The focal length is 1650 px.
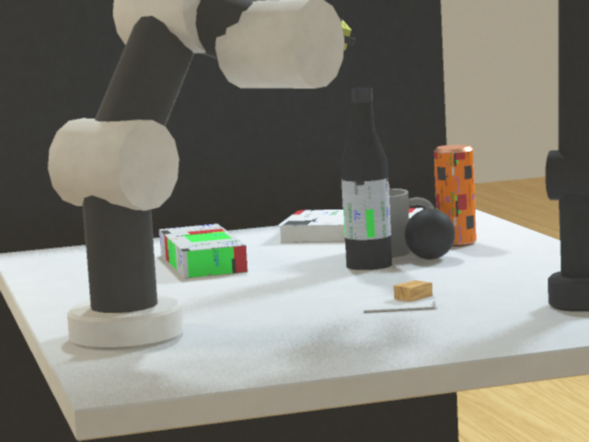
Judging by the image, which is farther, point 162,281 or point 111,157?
point 162,281

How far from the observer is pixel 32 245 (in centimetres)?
252.9

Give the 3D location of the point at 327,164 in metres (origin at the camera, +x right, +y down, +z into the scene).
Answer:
(0.052, -0.090, 2.635)

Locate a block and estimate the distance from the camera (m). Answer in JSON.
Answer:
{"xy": [412, 290], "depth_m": 1.924}

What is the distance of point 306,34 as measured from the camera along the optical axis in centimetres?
176.1

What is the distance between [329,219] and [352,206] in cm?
26.7

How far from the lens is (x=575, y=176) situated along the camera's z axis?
180.4cm

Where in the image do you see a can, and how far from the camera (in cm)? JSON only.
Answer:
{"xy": [456, 190], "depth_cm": 223.3}

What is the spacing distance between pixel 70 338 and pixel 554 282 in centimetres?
53.6

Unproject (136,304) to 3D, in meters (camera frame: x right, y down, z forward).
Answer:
(-0.171, 0.090, 1.788)

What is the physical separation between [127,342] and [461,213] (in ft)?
2.096

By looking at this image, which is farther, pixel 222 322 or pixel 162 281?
pixel 162 281

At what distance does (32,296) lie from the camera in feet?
6.805

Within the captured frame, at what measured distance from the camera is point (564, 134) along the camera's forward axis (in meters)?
1.816

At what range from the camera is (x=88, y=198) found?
1777 mm

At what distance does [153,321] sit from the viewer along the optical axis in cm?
177.1

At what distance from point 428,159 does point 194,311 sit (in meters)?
0.840

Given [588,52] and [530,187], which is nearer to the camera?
[588,52]

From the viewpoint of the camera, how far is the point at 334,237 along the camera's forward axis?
2341mm
